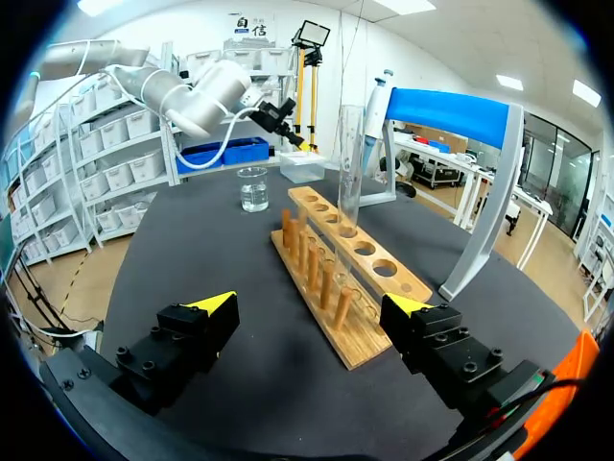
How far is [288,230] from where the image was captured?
27.0 cm

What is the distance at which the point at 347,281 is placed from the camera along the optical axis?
0.780 feet

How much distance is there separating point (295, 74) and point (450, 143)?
249.2cm

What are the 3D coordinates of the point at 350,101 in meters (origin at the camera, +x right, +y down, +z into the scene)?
(0.535, -1.656, 2.337)

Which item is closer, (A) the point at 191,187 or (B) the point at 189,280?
(B) the point at 189,280

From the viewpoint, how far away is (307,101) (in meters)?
2.083

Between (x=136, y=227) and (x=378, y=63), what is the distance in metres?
3.690

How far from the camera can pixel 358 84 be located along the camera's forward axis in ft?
7.392

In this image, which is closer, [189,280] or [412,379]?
[412,379]

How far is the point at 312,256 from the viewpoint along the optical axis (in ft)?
0.676

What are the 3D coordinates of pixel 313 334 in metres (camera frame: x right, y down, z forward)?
(0.002, 0.117, 0.192)

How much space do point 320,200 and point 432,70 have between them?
4427 mm

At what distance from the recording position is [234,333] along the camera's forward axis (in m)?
0.186

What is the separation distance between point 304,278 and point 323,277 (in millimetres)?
66

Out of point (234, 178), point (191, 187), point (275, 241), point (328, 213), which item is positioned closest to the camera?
point (328, 213)

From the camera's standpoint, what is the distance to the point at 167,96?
27.6 centimetres

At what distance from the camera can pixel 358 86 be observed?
2.270 metres
